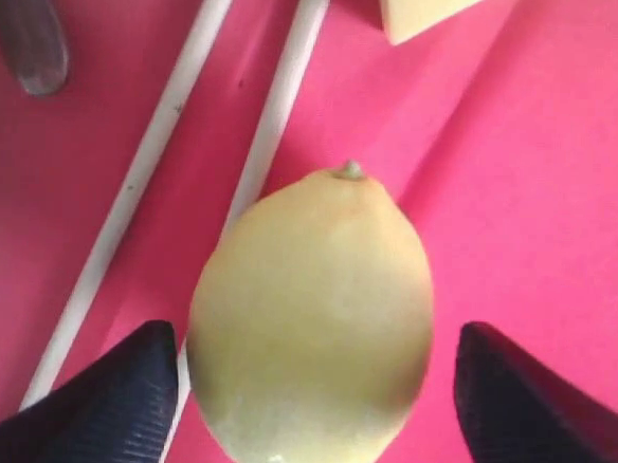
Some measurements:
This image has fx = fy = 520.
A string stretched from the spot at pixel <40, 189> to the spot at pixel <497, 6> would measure 4.9 inches.
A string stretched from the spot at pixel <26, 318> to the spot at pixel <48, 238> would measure 1.1 inches.
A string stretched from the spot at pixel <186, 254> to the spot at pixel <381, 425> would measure 2.8 inches.
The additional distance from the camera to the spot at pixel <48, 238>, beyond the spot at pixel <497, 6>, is 0.8 inches.
